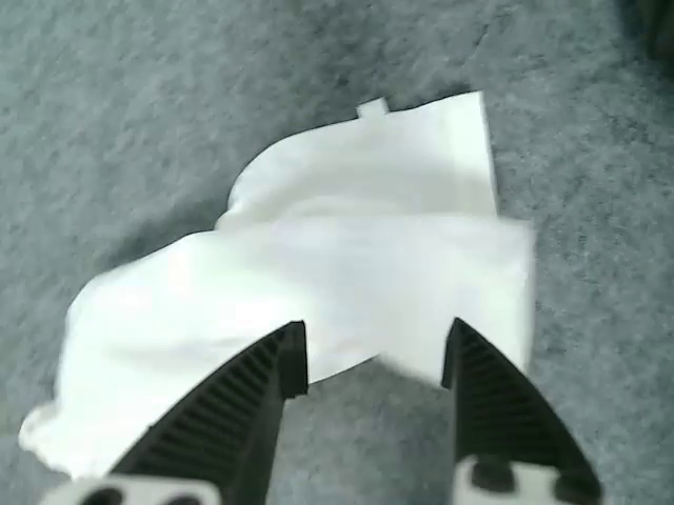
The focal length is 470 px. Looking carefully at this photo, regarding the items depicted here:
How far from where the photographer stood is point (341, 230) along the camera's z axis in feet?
0.830

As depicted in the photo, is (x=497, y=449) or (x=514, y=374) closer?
(x=497, y=449)

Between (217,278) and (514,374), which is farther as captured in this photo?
(217,278)

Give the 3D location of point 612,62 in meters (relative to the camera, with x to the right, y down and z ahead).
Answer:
(0.140, -0.097, 0.241)

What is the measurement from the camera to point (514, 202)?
24.9cm

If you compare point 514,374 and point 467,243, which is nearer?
point 514,374

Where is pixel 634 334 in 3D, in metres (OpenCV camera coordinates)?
(0.154, 0.041, 0.245)

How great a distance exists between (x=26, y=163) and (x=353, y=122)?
18.9cm

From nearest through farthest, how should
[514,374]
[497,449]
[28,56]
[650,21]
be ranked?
[497,449] → [514,374] → [650,21] → [28,56]

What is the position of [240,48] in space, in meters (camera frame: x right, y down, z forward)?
(-0.052, -0.112, 0.260)

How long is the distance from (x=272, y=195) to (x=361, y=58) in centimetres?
8.7

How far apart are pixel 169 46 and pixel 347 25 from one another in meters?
0.099

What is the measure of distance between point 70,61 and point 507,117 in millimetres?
244

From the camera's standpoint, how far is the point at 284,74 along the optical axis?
25.8cm

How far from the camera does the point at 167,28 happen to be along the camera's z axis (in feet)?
0.867

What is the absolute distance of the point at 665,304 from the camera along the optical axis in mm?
243

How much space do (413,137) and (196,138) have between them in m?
0.119

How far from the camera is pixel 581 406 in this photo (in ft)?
0.818

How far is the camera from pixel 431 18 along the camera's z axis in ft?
0.817

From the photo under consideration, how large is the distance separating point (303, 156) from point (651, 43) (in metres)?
0.184

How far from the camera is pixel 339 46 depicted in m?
0.255

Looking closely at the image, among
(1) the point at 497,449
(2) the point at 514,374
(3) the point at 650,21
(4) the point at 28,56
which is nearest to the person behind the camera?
(1) the point at 497,449

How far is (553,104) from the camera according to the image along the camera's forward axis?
0.803 feet
